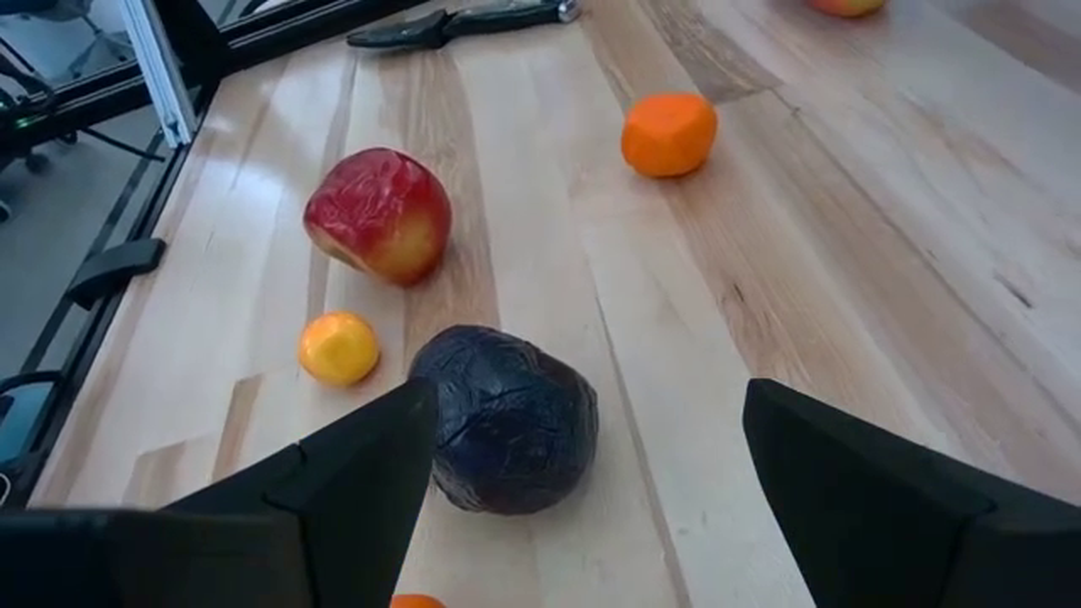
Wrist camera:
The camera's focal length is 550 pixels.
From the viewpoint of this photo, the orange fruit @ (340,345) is two hundred twenty-four millimetres away.
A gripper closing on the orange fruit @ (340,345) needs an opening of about thirty-one millimetres.
